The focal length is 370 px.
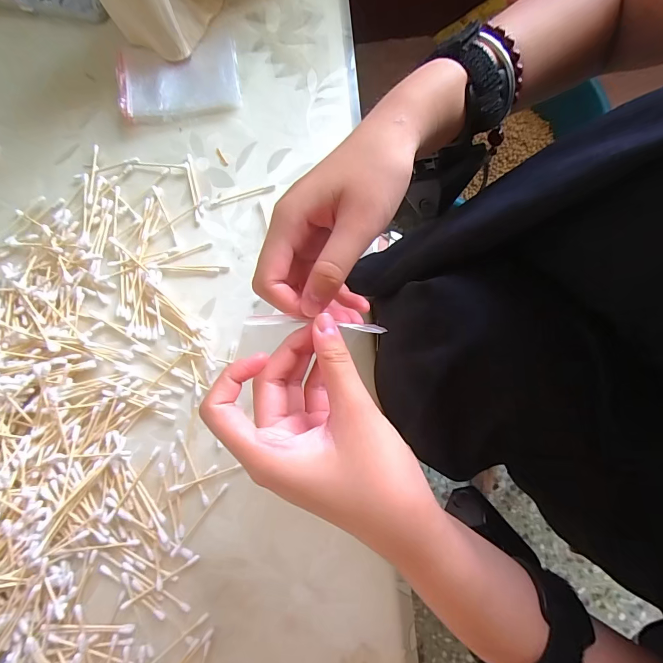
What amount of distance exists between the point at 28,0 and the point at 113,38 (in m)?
0.112

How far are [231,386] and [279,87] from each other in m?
0.358

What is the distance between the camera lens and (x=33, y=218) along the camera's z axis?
36.7cm

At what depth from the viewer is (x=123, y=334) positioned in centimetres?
34.6

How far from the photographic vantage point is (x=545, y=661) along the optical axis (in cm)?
16.4

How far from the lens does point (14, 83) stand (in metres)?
0.402

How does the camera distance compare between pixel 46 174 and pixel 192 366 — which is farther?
pixel 46 174

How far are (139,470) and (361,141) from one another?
0.320 meters

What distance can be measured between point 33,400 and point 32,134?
286 millimetres

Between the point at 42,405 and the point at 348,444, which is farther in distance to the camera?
the point at 42,405

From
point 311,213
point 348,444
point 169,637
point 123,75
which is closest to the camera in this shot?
point 348,444

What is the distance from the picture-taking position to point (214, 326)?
349 millimetres

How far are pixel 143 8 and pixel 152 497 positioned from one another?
454 mm

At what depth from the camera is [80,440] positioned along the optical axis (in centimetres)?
32.9

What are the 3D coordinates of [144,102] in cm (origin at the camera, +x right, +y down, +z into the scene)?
(-19.3, -23.5, 37.9)

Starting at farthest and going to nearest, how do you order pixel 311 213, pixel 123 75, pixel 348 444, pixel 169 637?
pixel 123 75
pixel 169 637
pixel 311 213
pixel 348 444

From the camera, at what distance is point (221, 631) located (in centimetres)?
30.2

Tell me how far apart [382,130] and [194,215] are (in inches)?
9.57

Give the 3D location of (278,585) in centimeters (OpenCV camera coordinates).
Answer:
(-4.5, 21.4, 31.0)

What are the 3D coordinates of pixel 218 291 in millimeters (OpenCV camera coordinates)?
(-110, -39, 357)

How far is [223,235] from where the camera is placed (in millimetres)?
368

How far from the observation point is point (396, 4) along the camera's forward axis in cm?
70.7
